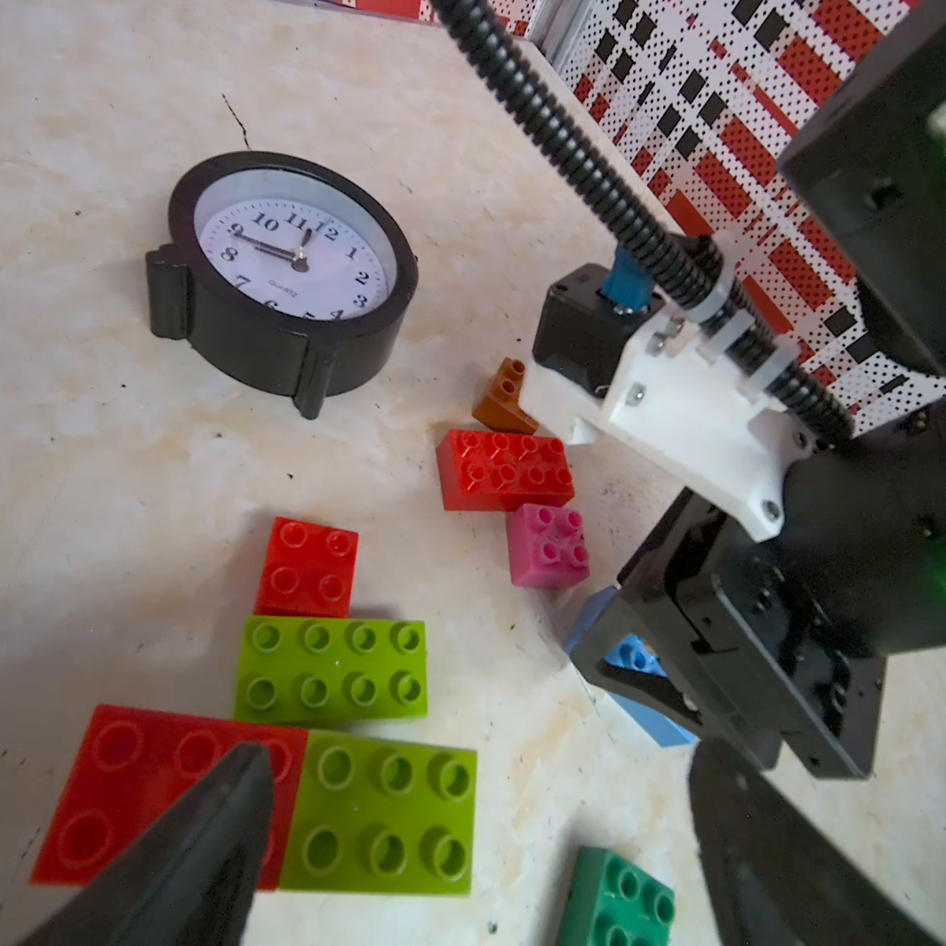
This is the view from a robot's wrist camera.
Relative to where the gripper currently aims, the large red brick @ (122, 780) lies eight centimetres left and two centimetres down.
The picture puts the large red brick @ (122, 780) at a depth of twelve centimetres.
